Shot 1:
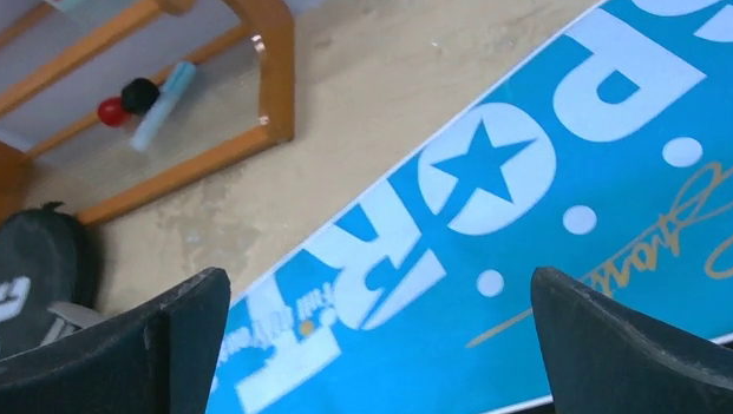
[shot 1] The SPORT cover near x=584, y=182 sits 29.5 centimetres from the camera.
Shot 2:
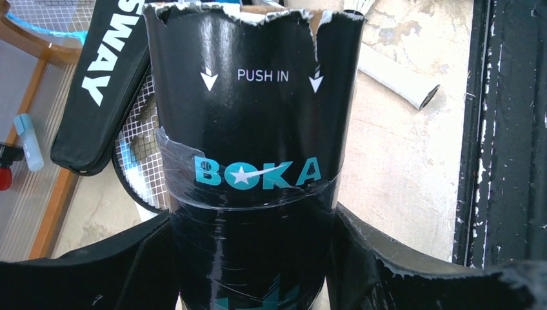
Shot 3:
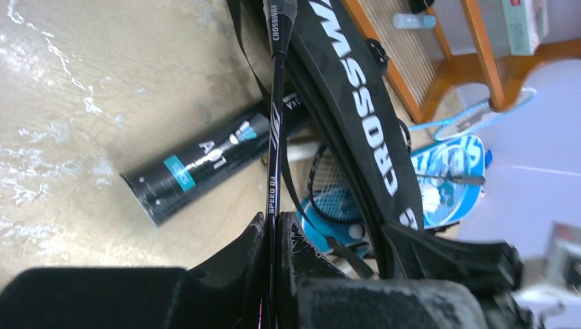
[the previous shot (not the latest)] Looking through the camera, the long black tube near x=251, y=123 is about 7.3 centimetres away.
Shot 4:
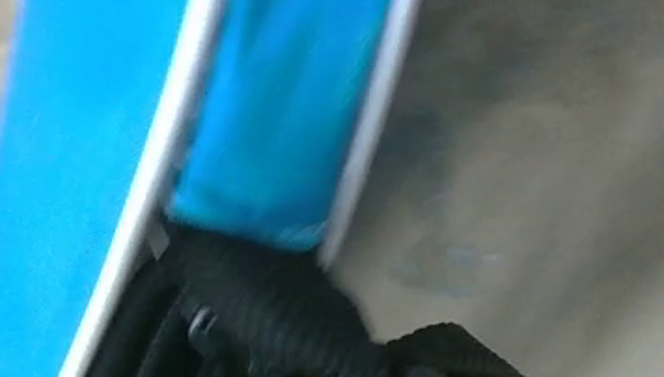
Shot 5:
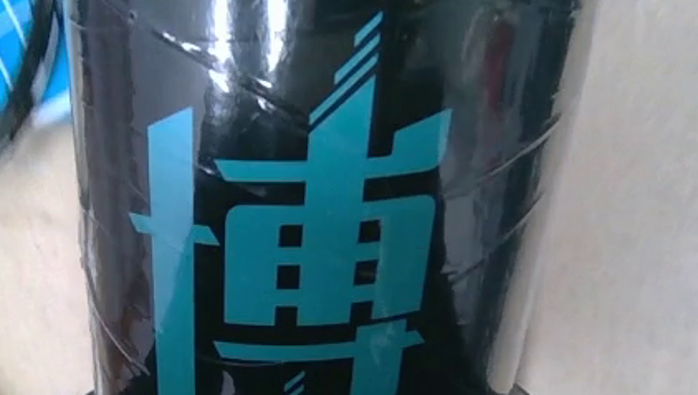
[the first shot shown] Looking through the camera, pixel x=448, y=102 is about 41.6 centimetres away.
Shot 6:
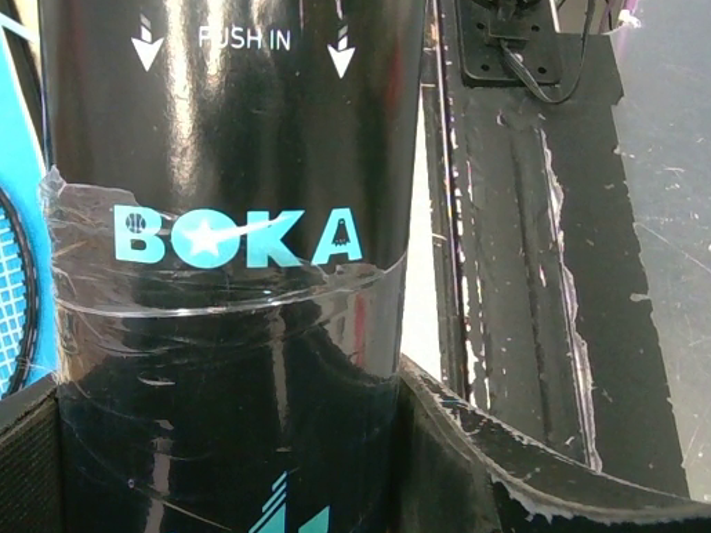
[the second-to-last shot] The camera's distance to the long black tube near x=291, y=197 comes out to 6.9 centimetres.
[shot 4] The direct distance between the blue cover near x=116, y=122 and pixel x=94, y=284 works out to 2.1 centimetres.
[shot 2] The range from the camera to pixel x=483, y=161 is 26.9 centimetres.
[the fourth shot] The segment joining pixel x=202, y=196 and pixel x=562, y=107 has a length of 13.1 centimetres.
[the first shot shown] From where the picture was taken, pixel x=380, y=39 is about 49.3 centimetres away.
